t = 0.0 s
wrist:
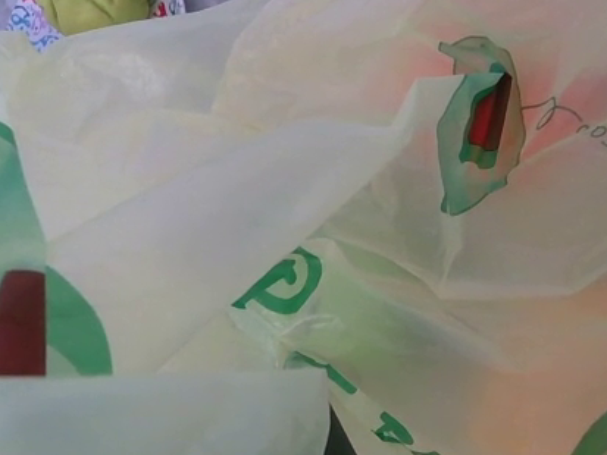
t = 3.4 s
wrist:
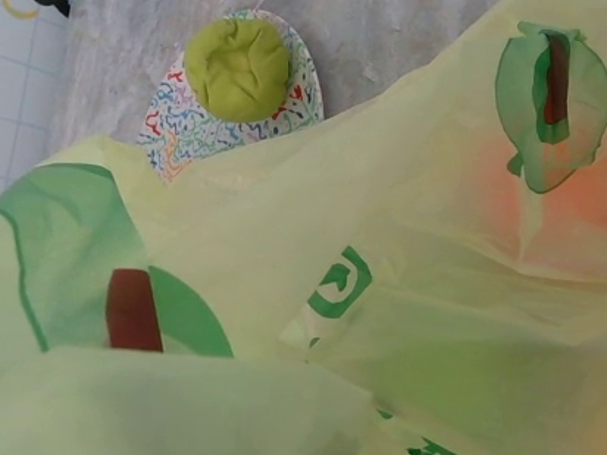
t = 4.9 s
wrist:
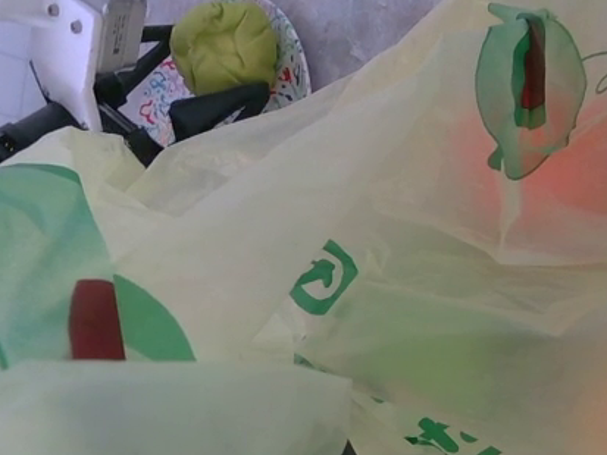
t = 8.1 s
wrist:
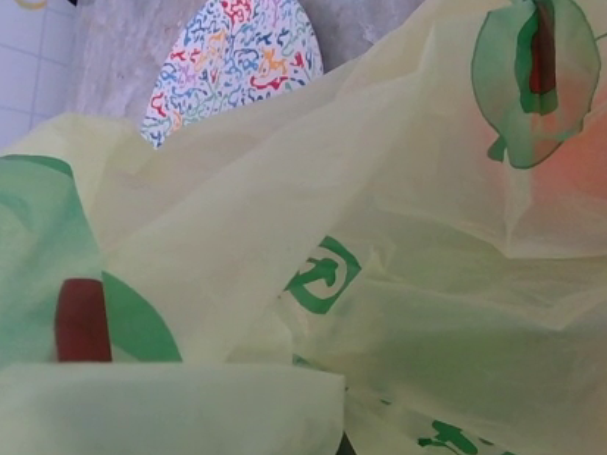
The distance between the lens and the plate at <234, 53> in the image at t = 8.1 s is 416 mm.
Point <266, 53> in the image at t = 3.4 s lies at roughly 345 mm from the camera.
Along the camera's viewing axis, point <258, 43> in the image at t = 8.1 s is 392 mm out.
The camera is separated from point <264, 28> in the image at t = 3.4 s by 346 mm.
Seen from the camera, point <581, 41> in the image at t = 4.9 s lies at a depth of 206 mm.
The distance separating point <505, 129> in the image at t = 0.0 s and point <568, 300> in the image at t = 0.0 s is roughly 59 mm.
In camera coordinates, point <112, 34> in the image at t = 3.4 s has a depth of 650 mm.
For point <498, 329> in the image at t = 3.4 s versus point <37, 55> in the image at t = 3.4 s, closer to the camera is point <498, 329> in the image at t = 3.4 s.
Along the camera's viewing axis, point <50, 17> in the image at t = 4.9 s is 256 mm out.
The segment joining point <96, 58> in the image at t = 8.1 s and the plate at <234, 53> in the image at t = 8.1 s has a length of 345 mm.
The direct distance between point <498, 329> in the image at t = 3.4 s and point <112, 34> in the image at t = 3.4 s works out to 589 mm.
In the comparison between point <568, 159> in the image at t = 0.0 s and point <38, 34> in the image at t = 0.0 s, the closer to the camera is point <568, 159> in the image at t = 0.0 s.
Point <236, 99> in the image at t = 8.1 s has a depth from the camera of 403 mm.
